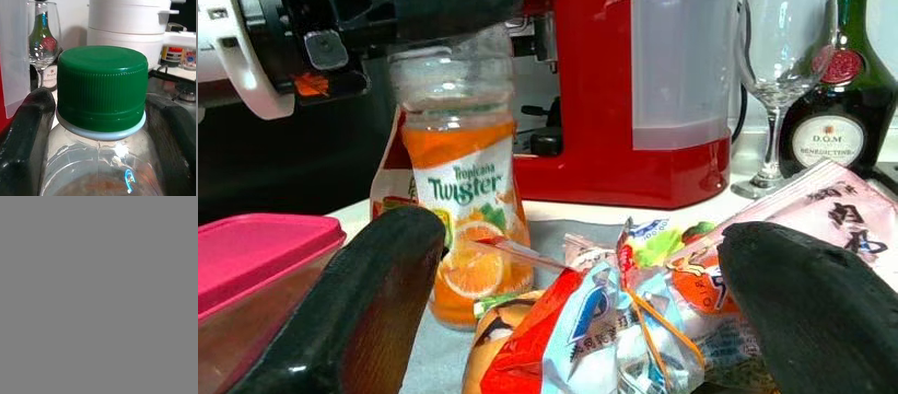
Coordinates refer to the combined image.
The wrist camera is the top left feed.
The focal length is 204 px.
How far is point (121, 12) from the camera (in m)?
0.411
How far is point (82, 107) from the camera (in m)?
0.064
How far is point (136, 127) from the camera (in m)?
0.069
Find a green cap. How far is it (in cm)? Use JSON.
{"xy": [101, 87], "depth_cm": 6.0}
